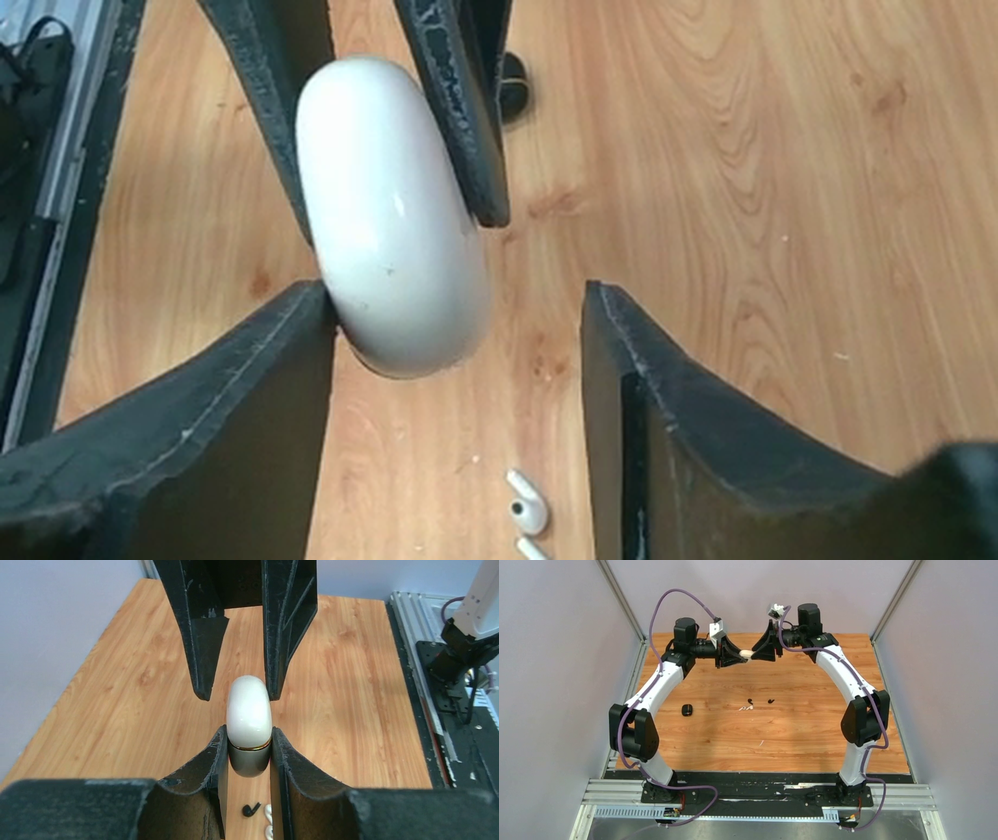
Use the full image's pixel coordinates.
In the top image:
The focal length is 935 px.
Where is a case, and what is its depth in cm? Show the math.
Pixel: (388, 211)
Opposite edges: (325, 64), (447, 366)
Size in pixels = sqrt((447 - 325)**2 + (366 - 64)**2) = 326 px
Actual size ~ 5.1 cm
Depth = focal length * actual size / size in pixels = 935 * 5.1 / 326 = 14.6 cm
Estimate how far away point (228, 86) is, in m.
0.605
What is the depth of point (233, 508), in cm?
9.3
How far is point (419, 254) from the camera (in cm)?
13.7
